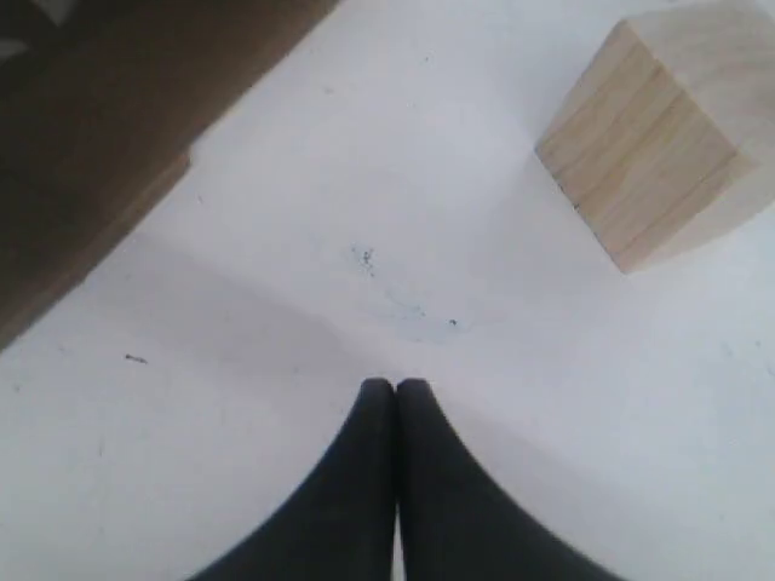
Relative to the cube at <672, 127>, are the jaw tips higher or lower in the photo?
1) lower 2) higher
1
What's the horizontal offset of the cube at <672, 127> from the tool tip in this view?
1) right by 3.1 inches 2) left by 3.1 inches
1
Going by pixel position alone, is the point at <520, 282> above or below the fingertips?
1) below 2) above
2
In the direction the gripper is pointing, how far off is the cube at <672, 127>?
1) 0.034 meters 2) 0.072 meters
2
